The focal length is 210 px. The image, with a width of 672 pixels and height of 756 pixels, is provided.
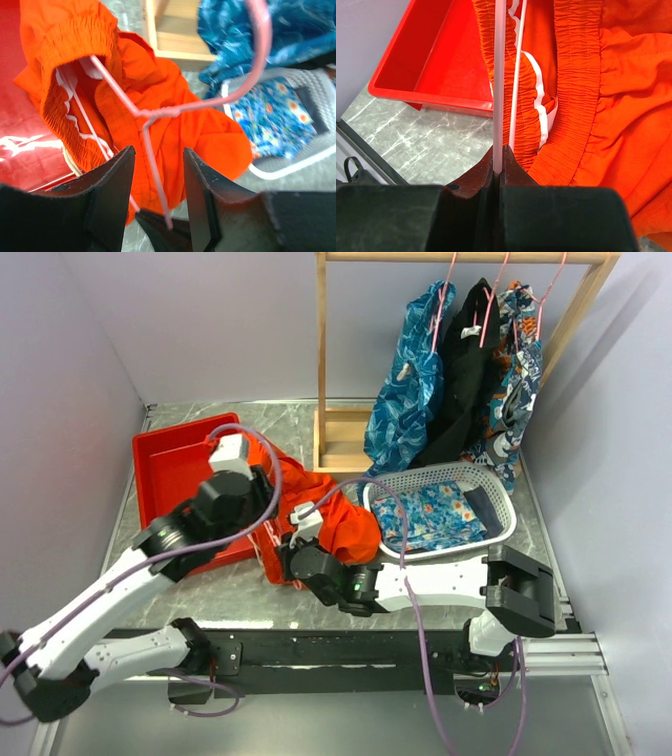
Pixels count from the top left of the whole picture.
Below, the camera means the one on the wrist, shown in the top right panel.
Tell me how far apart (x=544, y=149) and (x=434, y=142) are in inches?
8.14

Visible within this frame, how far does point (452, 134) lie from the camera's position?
0.352 m

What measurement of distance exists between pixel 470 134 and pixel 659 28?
0.281 metres

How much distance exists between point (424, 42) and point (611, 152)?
39.5 cm

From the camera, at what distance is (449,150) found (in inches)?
13.51

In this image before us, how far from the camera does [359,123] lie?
432mm

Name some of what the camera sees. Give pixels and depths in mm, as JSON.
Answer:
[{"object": "cream drawstring", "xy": [517, 78], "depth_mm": 207}]

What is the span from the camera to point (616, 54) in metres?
0.230

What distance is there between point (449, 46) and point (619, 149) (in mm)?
365

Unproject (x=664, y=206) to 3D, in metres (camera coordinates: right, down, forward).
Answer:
(0.140, 0.073, 0.183)

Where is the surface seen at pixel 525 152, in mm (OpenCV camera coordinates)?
(21, 32, 243)

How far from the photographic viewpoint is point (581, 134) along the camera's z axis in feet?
0.796

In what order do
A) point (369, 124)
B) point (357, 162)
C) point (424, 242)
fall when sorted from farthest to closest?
point (369, 124) > point (357, 162) > point (424, 242)

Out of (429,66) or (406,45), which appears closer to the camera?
(406,45)

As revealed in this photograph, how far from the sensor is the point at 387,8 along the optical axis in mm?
467

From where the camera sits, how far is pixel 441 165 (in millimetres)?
338

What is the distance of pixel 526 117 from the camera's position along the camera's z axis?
9.05 inches

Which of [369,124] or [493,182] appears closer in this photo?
[493,182]
